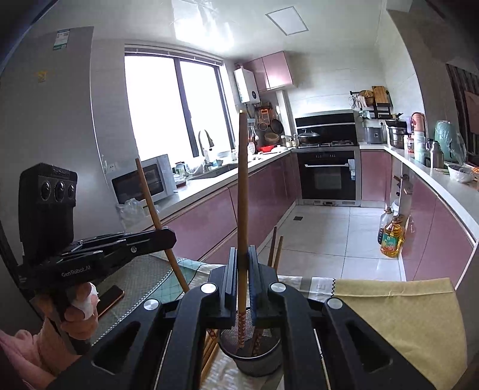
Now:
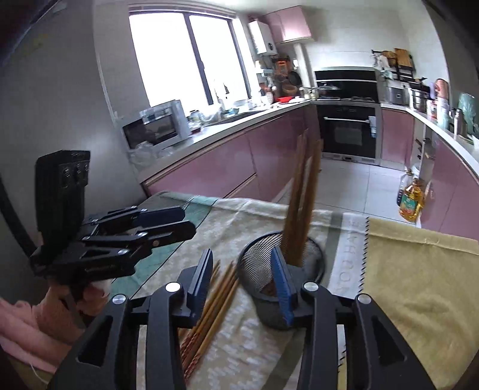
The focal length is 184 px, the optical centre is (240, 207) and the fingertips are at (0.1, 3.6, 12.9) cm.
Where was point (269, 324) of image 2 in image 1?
[247, 373]
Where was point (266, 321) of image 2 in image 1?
[244, 371]
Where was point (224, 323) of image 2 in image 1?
[210, 371]
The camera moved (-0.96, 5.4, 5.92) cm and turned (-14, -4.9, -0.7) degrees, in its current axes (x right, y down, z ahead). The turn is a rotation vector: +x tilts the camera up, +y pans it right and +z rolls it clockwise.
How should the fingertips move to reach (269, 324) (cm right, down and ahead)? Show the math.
Same point in image 1: (247, 373)
Lens distortion: too large to triangulate
Depth ≈ 19.4 cm
Right of the camera ≈ 3.6 cm
Down from the camera ≈ 14.6 cm
Offset = (right, down, depth) - fingertips = (3.6, 14.6, 19.4) - (0.1, 3.6, 12.9) = (3.5, 11.0, 6.5) cm
Would closing now pinch that exact spot? no
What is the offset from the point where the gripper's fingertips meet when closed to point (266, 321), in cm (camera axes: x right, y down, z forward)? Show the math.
Same point in image 1: (244, 371)
Lens distortion: too large to triangulate
Depth ≈ 19.4 cm
Right of the camera ≈ 3.2 cm
Down from the camera ≈ 14.0 cm
Offset = (right, down, depth) - fingertips = (3.2, 14.0, 19.4) - (0.1, 3.6, 12.9) = (3.1, 10.4, 6.5) cm
Would closing now pinch that exact spot? no
